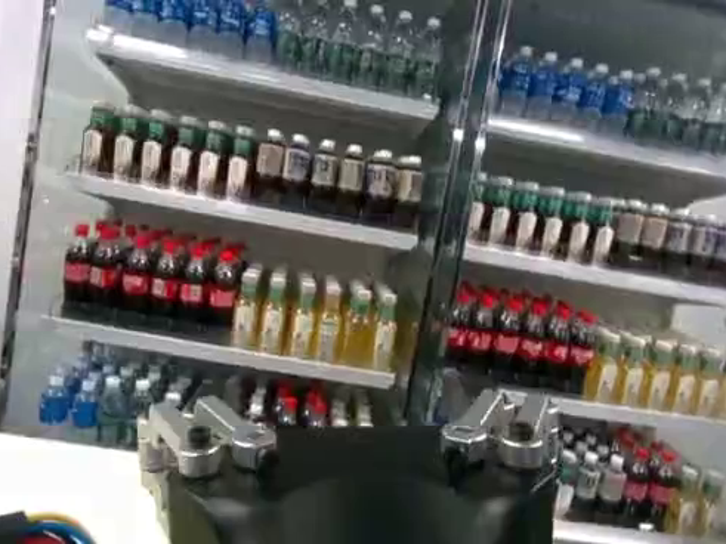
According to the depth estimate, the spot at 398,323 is 1.31 metres from the camera.
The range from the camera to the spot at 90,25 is 1.16 metres.
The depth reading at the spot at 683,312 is 1.73 metres.
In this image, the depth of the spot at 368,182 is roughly 1.27 metres.
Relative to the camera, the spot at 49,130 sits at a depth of 1.07 metres.
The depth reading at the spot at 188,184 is 1.23 metres.
